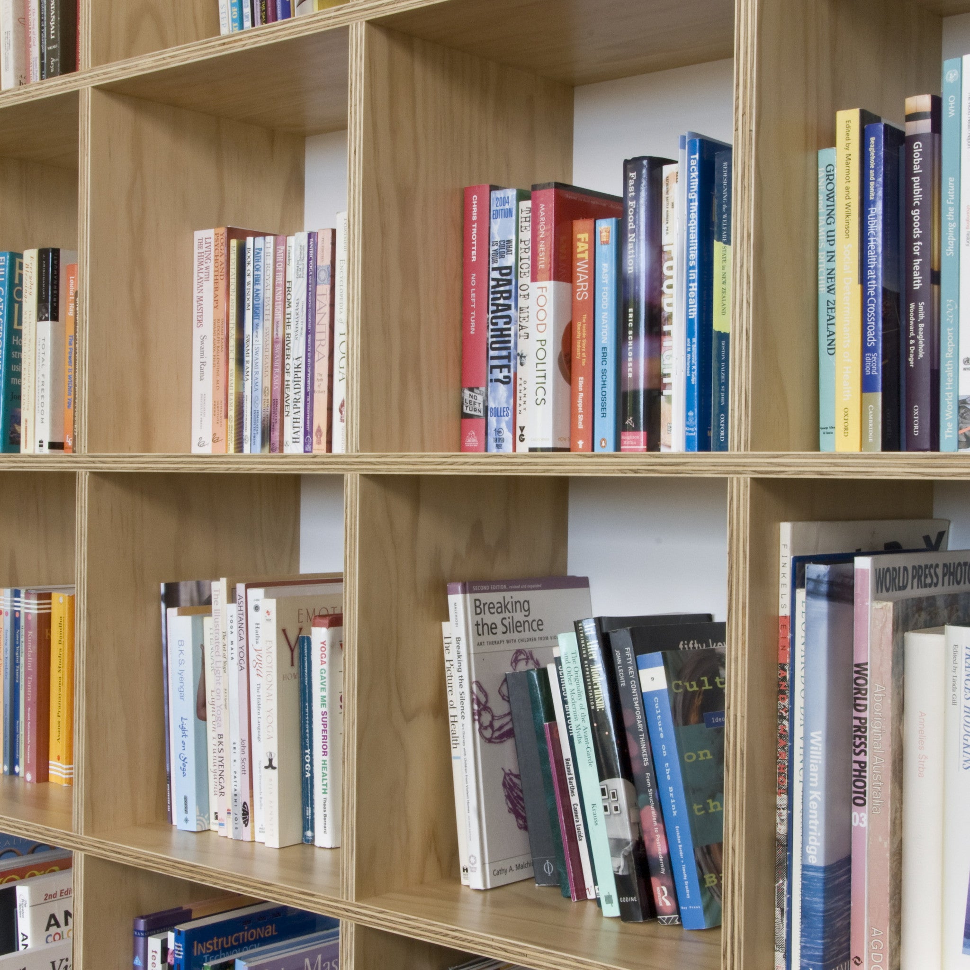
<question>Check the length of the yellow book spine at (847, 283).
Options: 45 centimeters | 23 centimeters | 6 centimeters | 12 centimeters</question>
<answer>23 centimeters</answer>
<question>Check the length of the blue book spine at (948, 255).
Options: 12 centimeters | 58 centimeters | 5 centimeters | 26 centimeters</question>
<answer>26 centimeters</answer>
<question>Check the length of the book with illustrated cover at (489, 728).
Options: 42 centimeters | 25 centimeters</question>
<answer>25 centimeters</answer>
